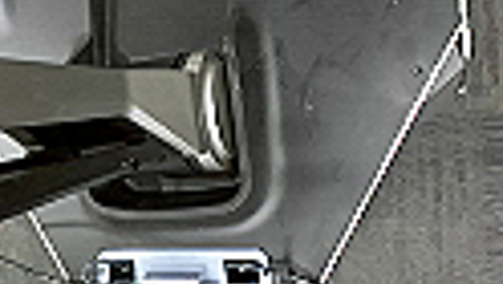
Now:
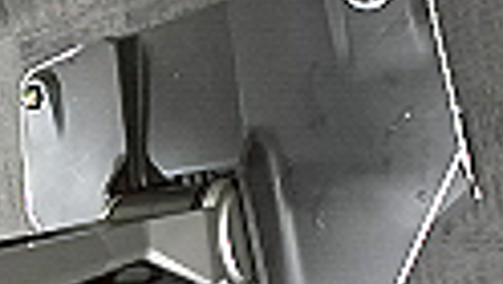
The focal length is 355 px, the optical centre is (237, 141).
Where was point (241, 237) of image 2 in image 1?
[224, 113]
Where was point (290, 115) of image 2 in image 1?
out of view
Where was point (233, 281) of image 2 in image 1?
[216, 154]
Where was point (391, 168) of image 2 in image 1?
[388, 42]
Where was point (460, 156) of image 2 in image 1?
[460, 30]
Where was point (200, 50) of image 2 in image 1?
out of view
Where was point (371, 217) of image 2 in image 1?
[363, 94]
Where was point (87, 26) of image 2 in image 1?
out of view
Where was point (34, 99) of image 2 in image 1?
out of view
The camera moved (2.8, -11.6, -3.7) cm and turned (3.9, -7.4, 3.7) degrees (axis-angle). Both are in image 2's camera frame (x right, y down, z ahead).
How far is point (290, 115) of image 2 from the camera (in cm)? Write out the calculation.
Same point in image 1: out of view, so can't triangulate
Depth ~ 42.6 cm
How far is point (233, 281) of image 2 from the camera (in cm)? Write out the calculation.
Same point in image 1: (216, 154)
Lens distortion: small
Without the rotation = (216, 154) rotated by (-3.9, 7.4, -3.7) degrees = (264, 178)
Disparity in y = 178 - 281 = -103 px
Pixels from centre = 178 - 141 = 37 px
Depth = (focal length * move down - pixels from centre * move ahead) / disparity = (355 * (-11.6) - 37 * (-3.7)) / (-103) = (-4118 - (-136.9)) / (-103) = -3981.1 / (-103) = 38.7 cm
